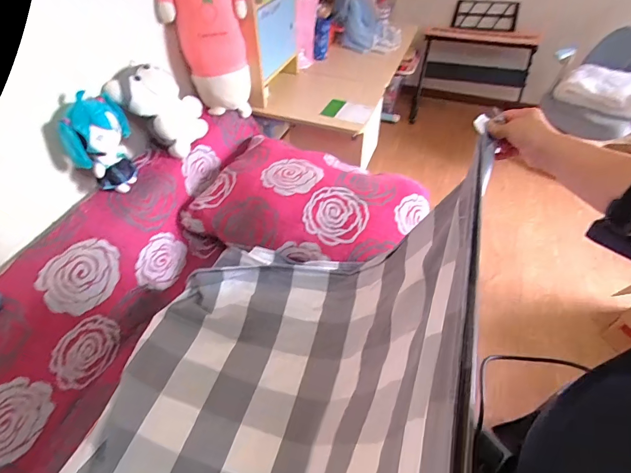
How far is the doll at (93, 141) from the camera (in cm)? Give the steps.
Endpoints: (101, 95), (101, 189)
Actual size ≈ 25.6 cm
Size in pixels = 189 - 95 = 94 px
Focal length ≈ 370 px
Distance = focal length × actual size / size in pixels = 370 × 25.6 / 94 = 100.8 cm
